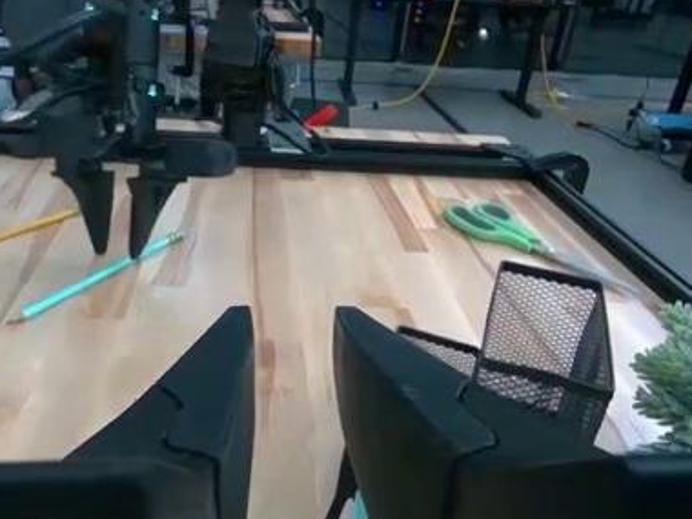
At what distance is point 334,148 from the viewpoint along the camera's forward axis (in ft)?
2.526

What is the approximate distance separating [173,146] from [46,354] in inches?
6.74

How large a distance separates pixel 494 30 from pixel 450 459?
5033mm

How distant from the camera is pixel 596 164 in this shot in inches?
137.27

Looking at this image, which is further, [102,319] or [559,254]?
[559,254]

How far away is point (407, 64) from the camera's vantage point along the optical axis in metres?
4.656

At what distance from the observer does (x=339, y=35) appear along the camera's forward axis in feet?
13.683

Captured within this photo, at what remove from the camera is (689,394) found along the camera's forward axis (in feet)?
0.940

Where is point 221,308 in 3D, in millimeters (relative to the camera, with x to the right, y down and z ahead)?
(-96, 38, 450)

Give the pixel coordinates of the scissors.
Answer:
[498, 224]

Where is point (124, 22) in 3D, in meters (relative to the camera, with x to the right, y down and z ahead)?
(-0.158, -0.170, 0.400)

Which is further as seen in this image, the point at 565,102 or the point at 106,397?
the point at 565,102

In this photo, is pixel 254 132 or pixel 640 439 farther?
pixel 254 132

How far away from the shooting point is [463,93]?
4708mm

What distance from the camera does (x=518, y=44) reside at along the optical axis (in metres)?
4.733

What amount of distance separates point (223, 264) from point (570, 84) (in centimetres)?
483.8

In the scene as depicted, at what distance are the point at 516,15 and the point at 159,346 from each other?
4.797 metres

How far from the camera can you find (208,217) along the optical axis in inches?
22.97

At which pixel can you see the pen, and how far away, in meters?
(93, 277), 0.458 meters
